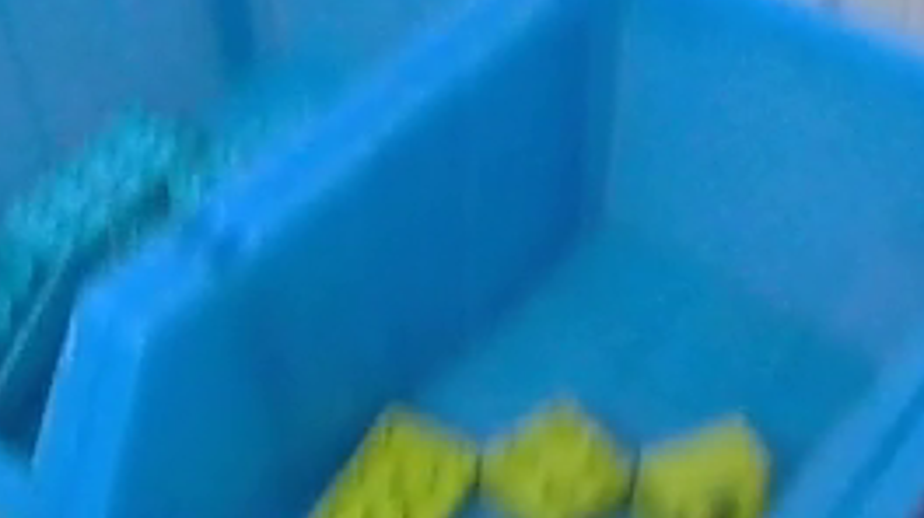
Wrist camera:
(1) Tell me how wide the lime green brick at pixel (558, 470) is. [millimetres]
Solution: 36 millimeters.
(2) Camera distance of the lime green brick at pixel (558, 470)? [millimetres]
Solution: 385 millimeters.
